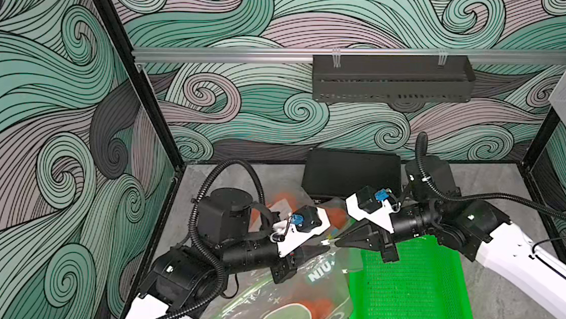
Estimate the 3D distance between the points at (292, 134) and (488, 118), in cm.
61.6
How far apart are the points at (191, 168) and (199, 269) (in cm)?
84.5
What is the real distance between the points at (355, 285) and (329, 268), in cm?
22.6
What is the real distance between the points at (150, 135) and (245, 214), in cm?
77.9
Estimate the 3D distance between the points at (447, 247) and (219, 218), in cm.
33.1
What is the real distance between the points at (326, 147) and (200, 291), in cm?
83.1
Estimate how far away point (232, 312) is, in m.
0.606
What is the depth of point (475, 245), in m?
0.525
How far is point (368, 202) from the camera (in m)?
0.544
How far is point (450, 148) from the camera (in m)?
1.244
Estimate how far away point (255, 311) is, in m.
0.632
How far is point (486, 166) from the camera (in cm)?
123.4
